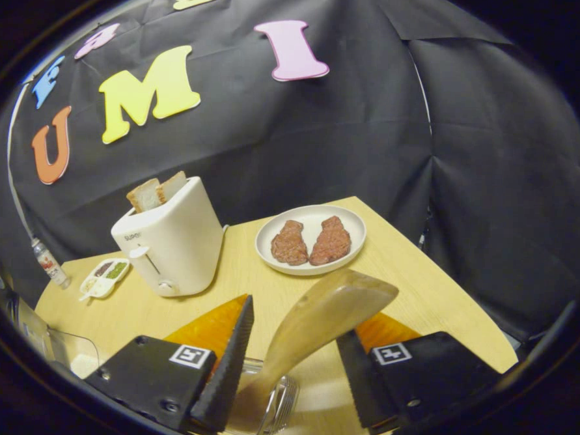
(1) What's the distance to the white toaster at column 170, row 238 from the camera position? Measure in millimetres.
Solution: 252
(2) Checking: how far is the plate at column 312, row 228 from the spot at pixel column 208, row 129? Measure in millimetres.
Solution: 407
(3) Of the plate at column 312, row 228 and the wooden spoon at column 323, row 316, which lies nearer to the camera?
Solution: wooden spoon
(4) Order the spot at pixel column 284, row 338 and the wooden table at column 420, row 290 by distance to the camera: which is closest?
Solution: spot at pixel column 284, row 338
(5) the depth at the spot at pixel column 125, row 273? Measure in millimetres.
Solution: 378
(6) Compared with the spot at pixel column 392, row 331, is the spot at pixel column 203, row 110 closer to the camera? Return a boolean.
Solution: false
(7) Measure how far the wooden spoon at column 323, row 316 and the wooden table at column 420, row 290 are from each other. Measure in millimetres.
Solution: 221
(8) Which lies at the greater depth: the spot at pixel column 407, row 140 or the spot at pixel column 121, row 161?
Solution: spot at pixel column 407, row 140
